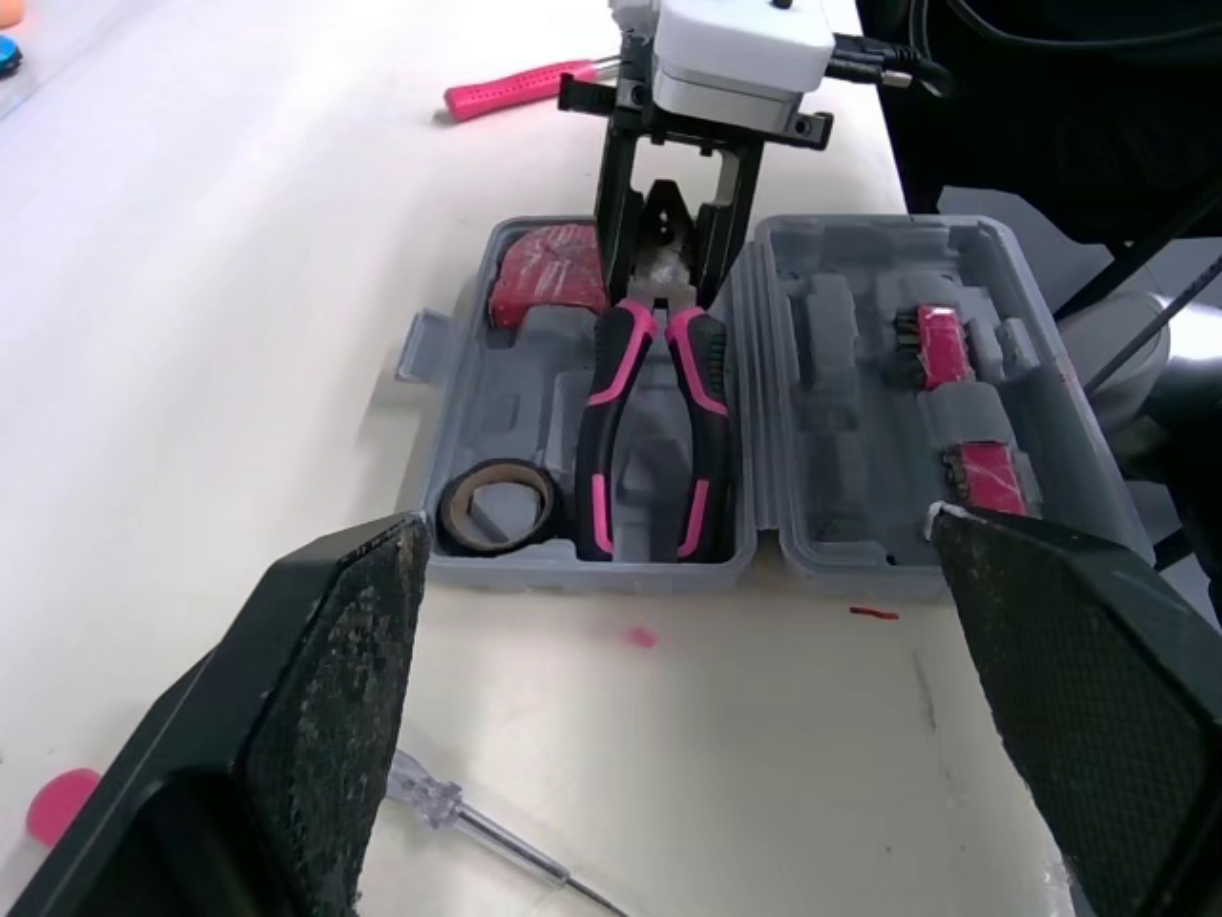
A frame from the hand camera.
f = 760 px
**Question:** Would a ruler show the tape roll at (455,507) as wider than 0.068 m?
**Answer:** no

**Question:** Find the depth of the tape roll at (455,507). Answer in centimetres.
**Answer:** About 26.5 cm from the camera.

